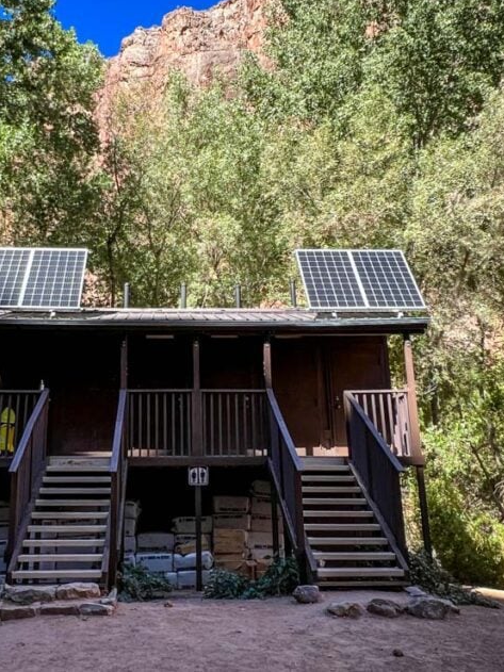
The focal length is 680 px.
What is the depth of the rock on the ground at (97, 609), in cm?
784.4
